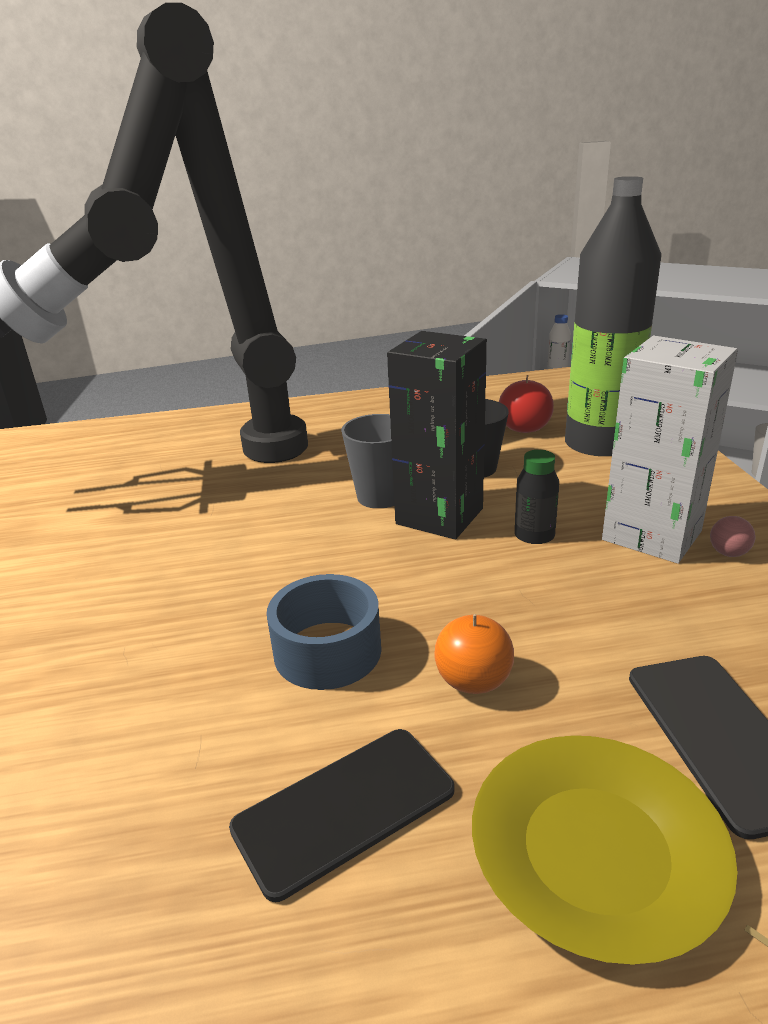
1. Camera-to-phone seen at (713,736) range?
20.9 inches.
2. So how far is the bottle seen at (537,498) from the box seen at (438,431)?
4.7 inches.
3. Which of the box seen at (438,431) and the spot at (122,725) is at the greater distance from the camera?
The box seen at (438,431).
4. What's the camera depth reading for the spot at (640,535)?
28.9 inches.
